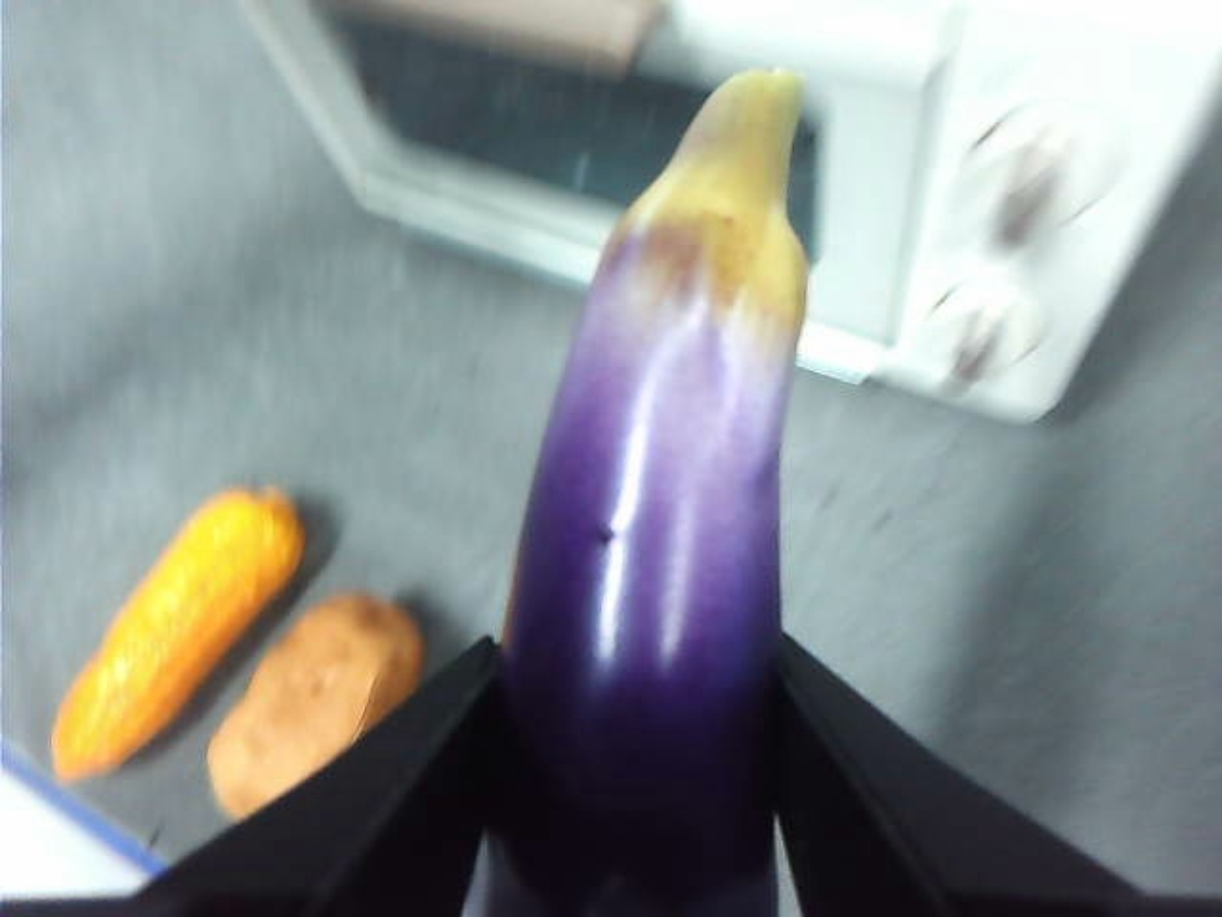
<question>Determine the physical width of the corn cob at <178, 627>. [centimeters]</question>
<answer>~4.6 centimeters.</answer>
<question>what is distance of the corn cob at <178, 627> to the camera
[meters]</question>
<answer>~0.365 meters.</answer>
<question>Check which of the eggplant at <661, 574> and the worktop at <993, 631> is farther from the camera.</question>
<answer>The worktop.</answer>
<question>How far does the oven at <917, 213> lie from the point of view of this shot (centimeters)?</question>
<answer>~28.5 centimeters.</answer>
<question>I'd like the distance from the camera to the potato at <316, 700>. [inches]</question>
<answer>~12.8 inches.</answer>
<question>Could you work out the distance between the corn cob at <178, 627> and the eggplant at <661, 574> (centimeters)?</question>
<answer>~33.9 centimeters.</answer>
